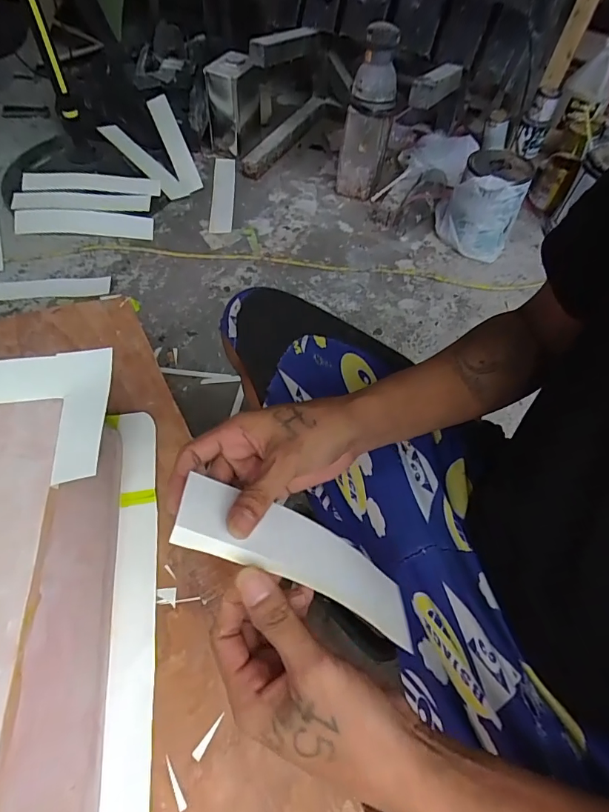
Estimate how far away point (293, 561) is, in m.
0.303
